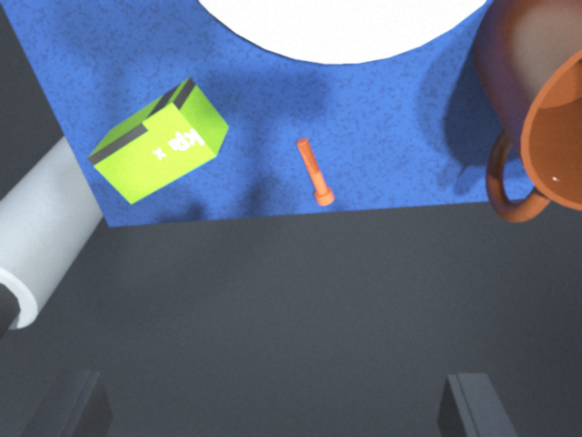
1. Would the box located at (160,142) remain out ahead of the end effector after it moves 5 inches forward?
yes
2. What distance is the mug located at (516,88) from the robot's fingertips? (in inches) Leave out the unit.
6.6
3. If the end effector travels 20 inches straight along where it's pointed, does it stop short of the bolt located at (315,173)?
no
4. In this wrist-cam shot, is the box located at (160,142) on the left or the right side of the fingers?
left
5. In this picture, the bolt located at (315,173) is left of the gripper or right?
right
